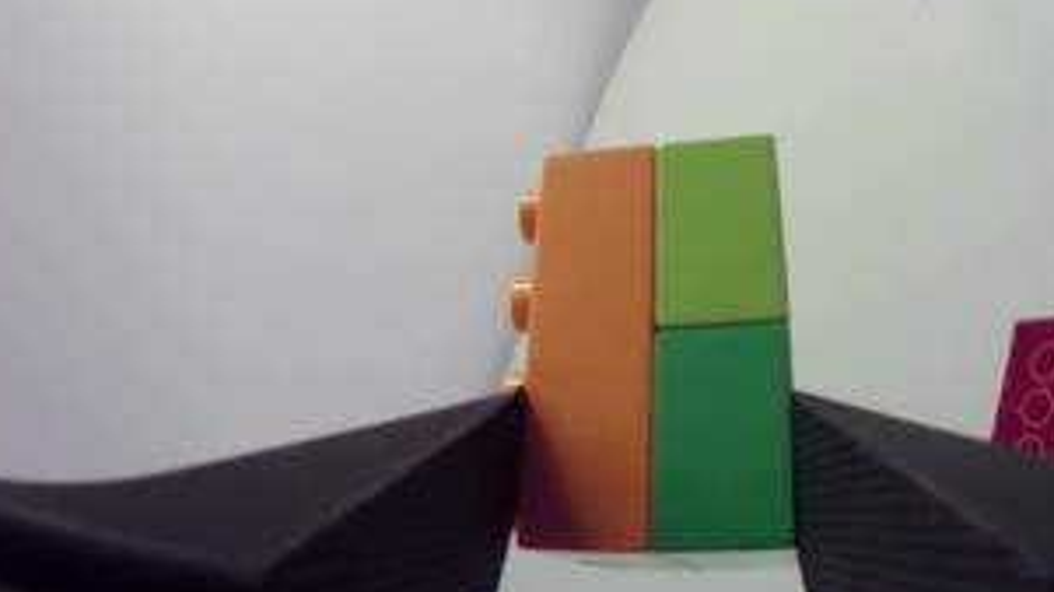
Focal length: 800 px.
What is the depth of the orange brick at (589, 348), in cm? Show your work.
Real span ≈ 1.7 cm
Opposite edges: (526, 348), (649, 348)
Apparent span = 649 − 526 = 123 px
Depth = focal length × real span / apparent span = 800 × 1.7 / 123 = 11.1 cm
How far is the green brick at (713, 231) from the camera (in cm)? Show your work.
Real span ≈ 1.7 cm
Opposite edges: (657, 235), (779, 227)
Apparent span = √((779 − 657)² + (235 − 227)²) = 122 px
Depth = focal length × real span / apparent span = 800 × 1.7 / 122 = 11.1 cm
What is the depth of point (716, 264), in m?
0.110
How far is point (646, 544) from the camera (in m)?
0.094
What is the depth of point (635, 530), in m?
0.095
